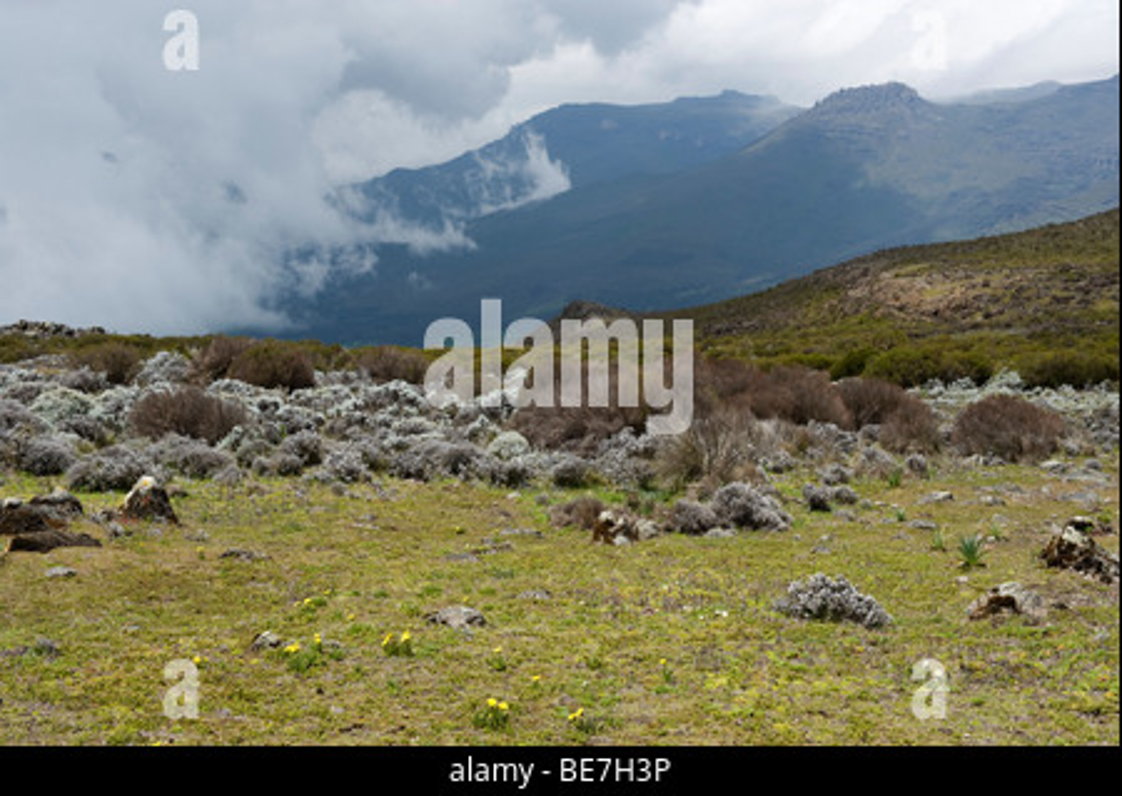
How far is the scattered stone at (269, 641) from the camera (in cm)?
613.1
